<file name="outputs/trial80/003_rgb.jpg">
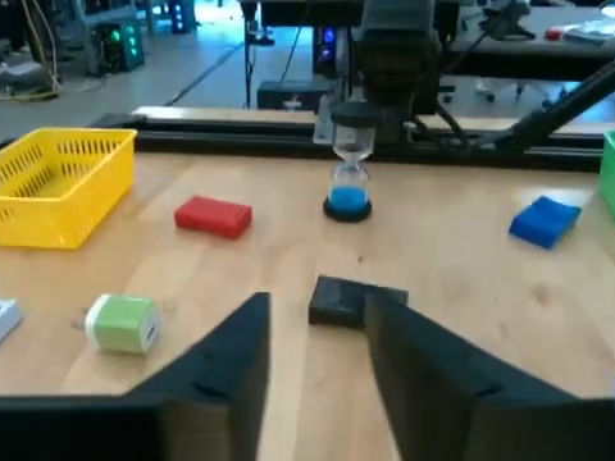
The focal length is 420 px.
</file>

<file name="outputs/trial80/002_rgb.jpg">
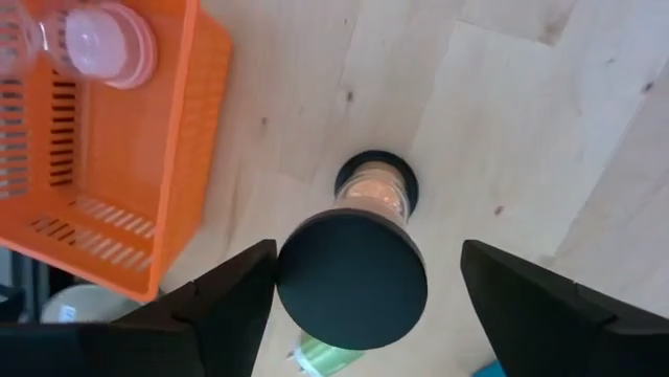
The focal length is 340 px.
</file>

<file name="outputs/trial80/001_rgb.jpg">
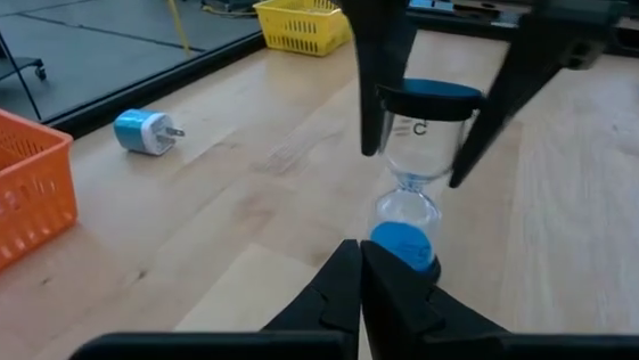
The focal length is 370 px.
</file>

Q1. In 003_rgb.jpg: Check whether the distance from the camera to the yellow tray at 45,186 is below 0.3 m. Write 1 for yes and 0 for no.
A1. 0

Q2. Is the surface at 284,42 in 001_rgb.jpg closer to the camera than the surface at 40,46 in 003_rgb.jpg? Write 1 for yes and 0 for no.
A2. 1

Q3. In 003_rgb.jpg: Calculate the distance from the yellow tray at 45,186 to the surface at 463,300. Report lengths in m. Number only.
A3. 0.419

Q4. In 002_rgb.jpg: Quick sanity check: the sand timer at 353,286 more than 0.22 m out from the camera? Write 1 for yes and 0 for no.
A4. 0

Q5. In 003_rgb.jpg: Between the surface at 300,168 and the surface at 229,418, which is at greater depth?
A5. surface at 300,168

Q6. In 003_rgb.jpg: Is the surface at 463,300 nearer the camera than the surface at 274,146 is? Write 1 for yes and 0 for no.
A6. 1

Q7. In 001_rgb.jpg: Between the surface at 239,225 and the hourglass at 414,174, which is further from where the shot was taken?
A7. surface at 239,225

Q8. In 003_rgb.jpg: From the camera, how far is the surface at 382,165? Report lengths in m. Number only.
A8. 0.483

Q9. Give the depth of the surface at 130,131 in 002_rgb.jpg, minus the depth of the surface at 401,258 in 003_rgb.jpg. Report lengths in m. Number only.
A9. -0.143

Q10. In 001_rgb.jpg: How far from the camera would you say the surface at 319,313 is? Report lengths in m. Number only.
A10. 0.063

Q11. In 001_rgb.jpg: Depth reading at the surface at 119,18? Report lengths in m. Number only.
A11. 3.844

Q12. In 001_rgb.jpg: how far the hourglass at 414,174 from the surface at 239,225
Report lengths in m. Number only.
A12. 0.124

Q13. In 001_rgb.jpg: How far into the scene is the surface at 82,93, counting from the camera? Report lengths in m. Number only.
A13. 2.441

